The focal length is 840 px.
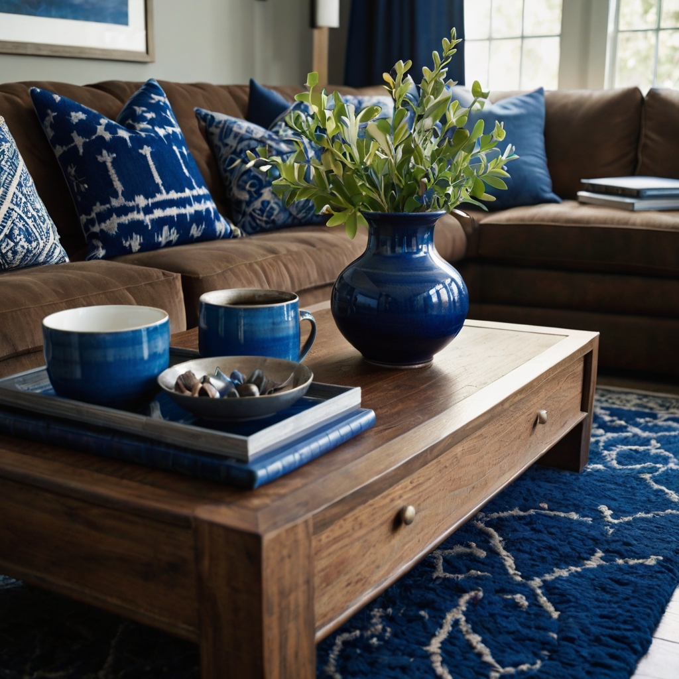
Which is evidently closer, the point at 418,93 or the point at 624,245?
the point at 624,245

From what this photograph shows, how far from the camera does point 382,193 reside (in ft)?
4.76

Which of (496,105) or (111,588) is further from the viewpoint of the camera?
(496,105)

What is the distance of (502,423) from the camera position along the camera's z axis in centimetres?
142

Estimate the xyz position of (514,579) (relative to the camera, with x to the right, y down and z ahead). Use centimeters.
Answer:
(31, 42, 147)

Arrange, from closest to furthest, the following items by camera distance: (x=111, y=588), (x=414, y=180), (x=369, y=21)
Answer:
(x=111, y=588), (x=414, y=180), (x=369, y=21)

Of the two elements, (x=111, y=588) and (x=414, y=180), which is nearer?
(x=111, y=588)

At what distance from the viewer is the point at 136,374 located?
1.10 m

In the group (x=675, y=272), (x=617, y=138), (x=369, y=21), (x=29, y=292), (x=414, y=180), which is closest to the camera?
(x=414, y=180)

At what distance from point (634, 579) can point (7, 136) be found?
1.82 metres

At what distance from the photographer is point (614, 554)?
1.59 meters

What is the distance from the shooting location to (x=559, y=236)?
2.95 m

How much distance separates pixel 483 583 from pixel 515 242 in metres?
1.80

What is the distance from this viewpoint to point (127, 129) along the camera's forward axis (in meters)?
2.48

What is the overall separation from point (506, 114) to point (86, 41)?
1.72 metres

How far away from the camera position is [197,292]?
2174 mm

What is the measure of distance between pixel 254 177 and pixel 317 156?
0.31 metres

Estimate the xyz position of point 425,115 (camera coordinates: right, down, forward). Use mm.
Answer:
(145, -379, 1418)

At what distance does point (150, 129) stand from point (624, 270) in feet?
5.33

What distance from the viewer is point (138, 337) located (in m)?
1.09

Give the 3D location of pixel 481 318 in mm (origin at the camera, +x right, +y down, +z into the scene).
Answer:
(529, -78, 3113)

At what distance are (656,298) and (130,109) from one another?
5.92 feet

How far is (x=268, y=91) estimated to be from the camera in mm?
3221
